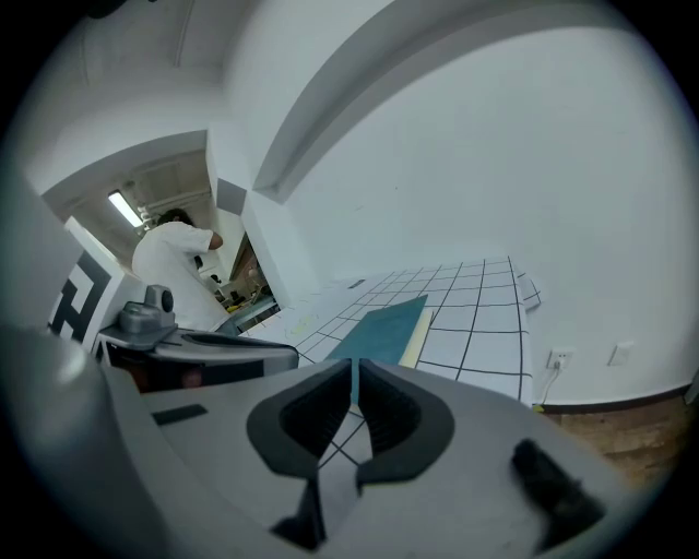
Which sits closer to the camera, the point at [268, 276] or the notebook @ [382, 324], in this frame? I'd say the notebook @ [382, 324].
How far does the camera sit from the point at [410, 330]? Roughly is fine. Looks like 8 inches.
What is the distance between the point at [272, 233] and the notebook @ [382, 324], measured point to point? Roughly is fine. I get 37 inches.
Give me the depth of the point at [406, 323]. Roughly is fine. Estimated at 9 inches.
